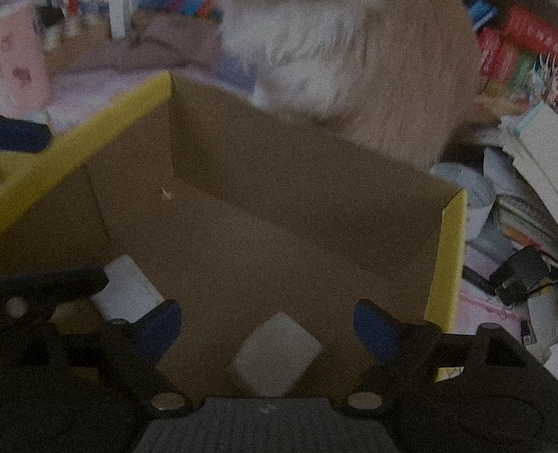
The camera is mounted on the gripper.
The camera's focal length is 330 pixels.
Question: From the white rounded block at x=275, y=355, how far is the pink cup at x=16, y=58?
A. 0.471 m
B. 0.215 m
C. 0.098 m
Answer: A

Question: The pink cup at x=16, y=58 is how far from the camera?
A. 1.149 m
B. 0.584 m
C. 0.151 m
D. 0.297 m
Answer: D

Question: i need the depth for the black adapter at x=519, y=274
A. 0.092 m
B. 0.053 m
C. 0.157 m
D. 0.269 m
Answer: D

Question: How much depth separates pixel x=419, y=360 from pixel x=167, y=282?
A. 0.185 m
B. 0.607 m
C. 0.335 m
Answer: A

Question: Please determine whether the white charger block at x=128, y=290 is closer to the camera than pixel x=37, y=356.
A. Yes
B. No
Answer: B

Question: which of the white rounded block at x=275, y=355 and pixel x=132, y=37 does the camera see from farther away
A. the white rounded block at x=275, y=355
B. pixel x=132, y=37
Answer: B

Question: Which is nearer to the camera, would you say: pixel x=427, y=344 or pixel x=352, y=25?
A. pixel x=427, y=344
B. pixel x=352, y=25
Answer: A

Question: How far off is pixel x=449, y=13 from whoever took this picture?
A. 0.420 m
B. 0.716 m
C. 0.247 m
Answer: C

